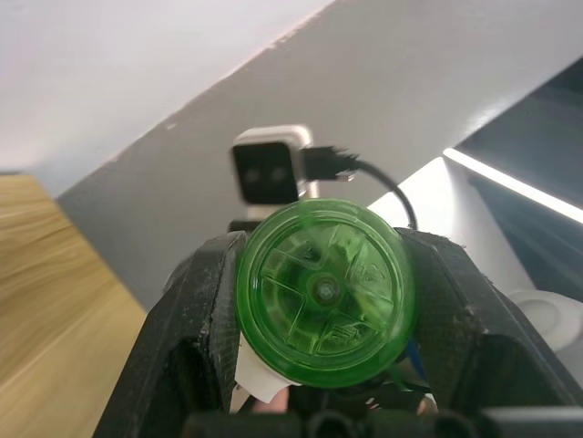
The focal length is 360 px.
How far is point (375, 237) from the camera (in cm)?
8.3
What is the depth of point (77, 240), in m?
0.474
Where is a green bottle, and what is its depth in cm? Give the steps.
Location: (326, 286)
Edges: (325, 199), (325, 387)
Span in pixels = 387 - 199 = 188 px
True span ≈ 4.3 cm
Distance = focal length * true span / span in pixels = 360 * 4.3 / 188 = 8.2 cm
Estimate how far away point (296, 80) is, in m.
0.654
